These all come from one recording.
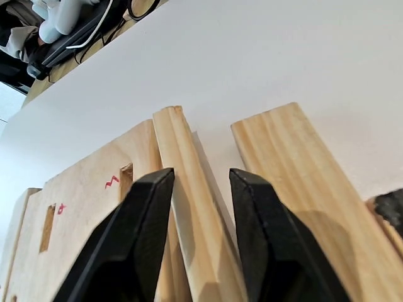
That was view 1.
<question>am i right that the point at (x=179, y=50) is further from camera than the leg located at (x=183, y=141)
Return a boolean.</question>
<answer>true</answer>
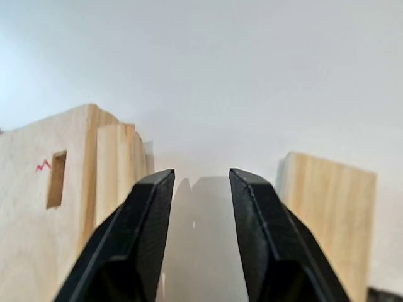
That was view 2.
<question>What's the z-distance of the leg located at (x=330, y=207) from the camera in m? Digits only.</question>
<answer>0.091</answer>
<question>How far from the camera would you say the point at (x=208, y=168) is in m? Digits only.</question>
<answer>0.120</answer>
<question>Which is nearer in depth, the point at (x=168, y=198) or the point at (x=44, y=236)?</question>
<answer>point at (x=168, y=198)</answer>
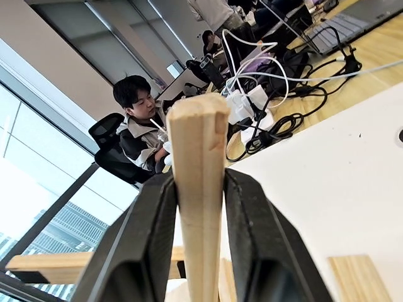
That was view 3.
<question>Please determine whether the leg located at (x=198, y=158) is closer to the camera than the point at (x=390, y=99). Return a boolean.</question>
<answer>true</answer>
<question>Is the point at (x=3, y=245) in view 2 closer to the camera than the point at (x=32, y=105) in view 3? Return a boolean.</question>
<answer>true</answer>
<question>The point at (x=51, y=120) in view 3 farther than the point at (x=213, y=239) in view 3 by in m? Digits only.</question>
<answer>1.559</answer>
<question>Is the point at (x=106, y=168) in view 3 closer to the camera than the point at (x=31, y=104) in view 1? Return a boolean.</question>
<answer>false</answer>
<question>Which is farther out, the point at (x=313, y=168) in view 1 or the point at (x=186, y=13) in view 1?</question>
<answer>point at (x=186, y=13) in view 1</answer>
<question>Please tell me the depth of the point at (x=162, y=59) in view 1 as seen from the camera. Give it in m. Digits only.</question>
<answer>0.216</answer>
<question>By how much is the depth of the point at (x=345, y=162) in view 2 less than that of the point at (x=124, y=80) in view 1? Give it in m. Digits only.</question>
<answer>0.135</answer>
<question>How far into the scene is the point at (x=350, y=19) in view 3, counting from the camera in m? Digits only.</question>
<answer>0.581</answer>
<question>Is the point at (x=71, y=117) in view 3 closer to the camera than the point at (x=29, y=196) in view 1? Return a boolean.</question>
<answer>false</answer>
